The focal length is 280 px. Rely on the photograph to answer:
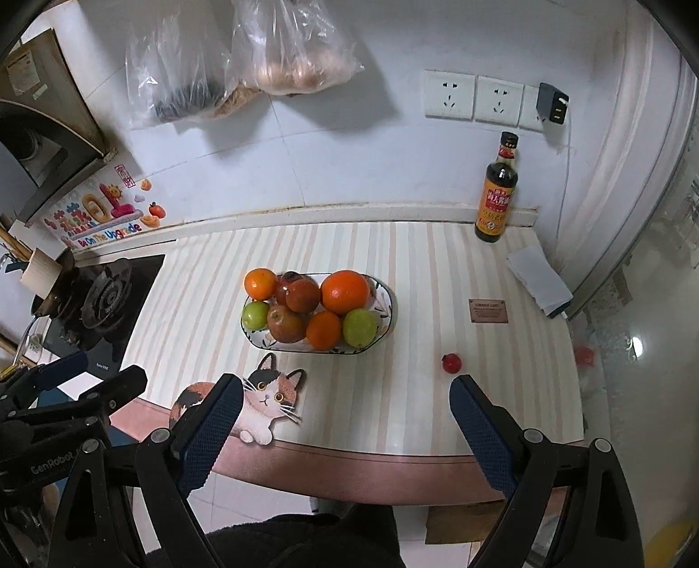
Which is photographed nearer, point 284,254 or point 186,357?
point 186,357

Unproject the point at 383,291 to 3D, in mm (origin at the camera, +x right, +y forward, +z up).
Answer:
(60, 492, -12)

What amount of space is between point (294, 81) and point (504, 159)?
0.37 metres

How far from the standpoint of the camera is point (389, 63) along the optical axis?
0.34 m

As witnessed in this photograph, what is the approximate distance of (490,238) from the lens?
1.797ft

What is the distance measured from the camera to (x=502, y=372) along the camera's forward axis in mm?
402

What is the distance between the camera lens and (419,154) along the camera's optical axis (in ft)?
1.61

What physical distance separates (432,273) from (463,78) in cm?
37.4

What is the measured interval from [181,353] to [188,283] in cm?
18.9

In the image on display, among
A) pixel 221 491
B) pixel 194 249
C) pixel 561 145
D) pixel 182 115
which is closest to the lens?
pixel 182 115

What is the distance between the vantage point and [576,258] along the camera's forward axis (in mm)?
450

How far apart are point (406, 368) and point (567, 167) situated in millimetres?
540

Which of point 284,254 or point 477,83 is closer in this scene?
point 477,83

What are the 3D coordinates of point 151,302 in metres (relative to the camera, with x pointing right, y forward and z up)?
(-0.518, 0.601, -0.042)

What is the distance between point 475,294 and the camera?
494 mm

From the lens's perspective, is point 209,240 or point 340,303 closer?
point 340,303

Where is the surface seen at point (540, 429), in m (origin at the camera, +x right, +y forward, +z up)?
(0.315, 0.332, -0.231)

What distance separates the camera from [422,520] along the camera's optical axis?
804 mm

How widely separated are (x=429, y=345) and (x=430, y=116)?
403 millimetres

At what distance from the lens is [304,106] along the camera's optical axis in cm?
42.4

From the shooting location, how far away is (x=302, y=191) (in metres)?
0.60

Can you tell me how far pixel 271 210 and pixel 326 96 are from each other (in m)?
0.32

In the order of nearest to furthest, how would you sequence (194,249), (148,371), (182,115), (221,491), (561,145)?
(182,115)
(561,145)
(148,371)
(194,249)
(221,491)
